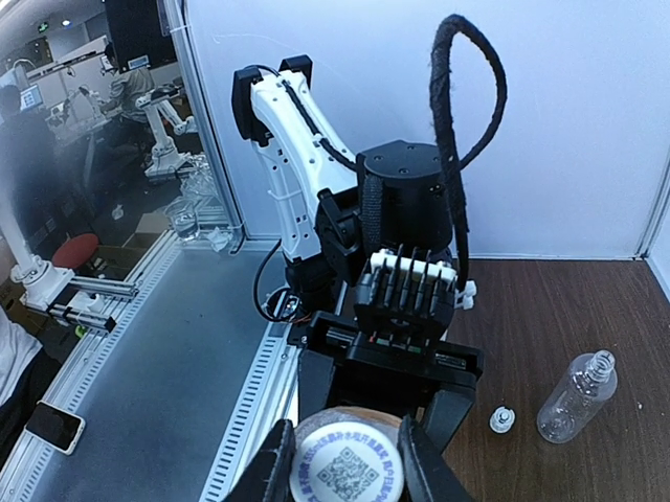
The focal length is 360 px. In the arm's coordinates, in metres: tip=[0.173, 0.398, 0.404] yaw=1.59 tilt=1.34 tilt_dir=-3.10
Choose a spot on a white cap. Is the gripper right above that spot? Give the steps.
White cap: at (348, 460)
Spot straight below the gripper: (346, 439)
Offset right in the image ≈ 0.001 m
Offset up in the image ≈ -0.010 m
Image right, in the arm's axes = (cos(yaw), sin(yaw)) = (cos(1.59), sin(1.59)) = (-0.019, 1.000)
Image up, in the arm's axes = (-sin(yaw), cos(yaw)) = (-1.000, -0.019)
Move = offset right * image right + offset up * image up = 0.001 * (-0.019, 1.000) + (-0.010) * (-1.000, -0.019) = (0.010, 0.001) m
New position = tip + move = (0.173, 0.398) + (0.010, 0.001) = (0.183, 0.399) m
Length of the move = sqrt(0.010^2 + 0.001^2) = 0.010 m
Lined up (within 0.02 m)? 0.010 < 0.02, so yes
